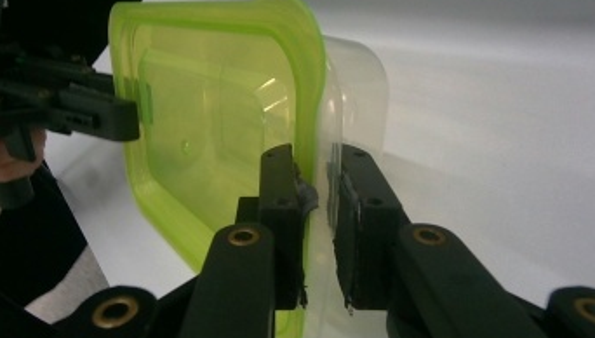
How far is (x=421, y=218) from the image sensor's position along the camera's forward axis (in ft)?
0.501

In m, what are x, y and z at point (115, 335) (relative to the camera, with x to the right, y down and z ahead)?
(-0.024, 0.022, 0.050)

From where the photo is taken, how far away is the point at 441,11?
192 mm

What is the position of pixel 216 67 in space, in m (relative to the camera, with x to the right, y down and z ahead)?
(-0.036, -0.045, 0.164)

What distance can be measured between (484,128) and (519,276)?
58mm

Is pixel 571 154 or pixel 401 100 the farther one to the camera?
pixel 401 100

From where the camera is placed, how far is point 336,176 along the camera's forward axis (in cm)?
9.5

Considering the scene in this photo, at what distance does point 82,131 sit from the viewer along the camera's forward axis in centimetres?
19.5

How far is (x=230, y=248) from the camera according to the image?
0.067 m

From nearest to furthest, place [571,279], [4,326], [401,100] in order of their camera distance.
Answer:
[571,279]
[401,100]
[4,326]

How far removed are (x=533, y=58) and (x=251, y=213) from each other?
0.137 meters

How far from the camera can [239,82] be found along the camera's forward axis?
0.522ft

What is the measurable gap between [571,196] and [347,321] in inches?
3.57

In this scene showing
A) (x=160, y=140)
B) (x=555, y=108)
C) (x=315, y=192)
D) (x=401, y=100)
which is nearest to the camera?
(x=315, y=192)

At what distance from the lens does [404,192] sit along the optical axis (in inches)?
6.36

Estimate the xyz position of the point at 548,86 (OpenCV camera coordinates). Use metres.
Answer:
(0.097, -0.032, 0.148)

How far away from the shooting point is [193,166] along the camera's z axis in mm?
200

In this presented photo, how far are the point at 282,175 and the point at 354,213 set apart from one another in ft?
0.065

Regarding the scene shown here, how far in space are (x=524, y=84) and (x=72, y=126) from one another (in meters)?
0.214

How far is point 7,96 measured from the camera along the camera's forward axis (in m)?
0.187

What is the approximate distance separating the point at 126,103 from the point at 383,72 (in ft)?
0.438

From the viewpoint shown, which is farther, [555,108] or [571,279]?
[555,108]

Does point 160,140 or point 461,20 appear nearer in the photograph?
point 461,20
